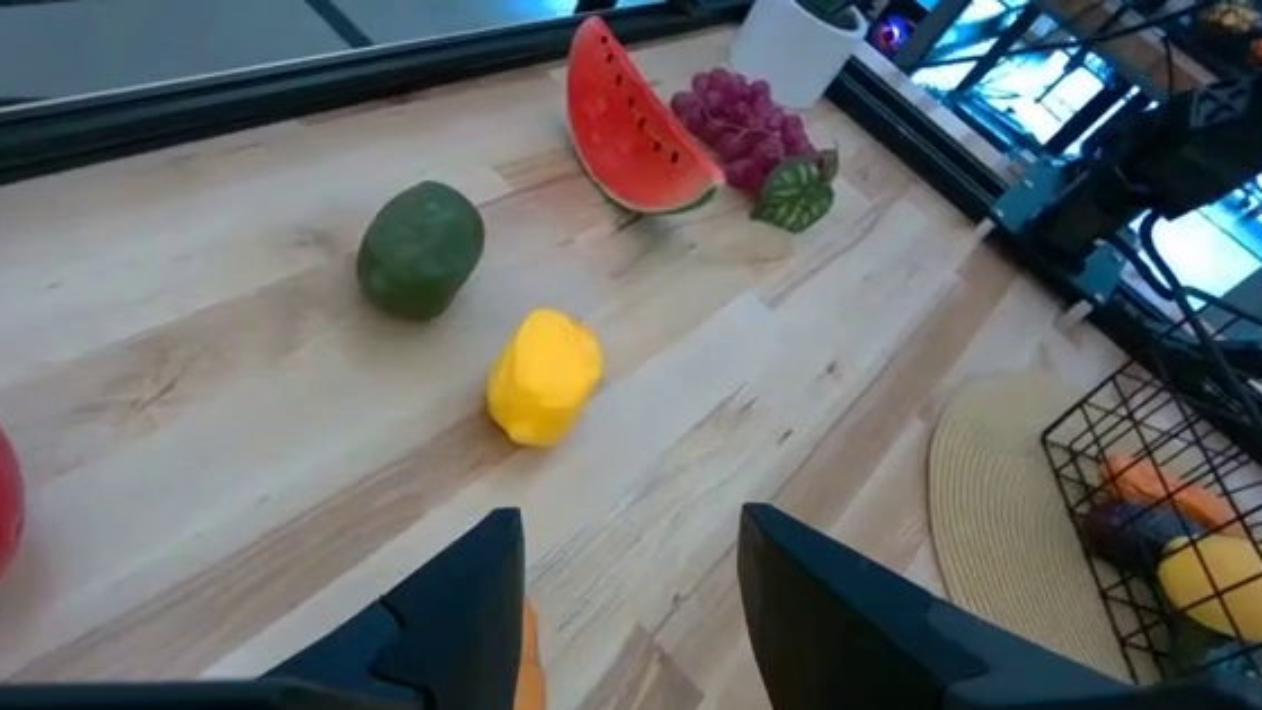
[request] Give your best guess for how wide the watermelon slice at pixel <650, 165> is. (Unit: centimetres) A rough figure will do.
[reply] 6 cm
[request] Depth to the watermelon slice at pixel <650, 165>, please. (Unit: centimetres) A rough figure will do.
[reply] 44 cm
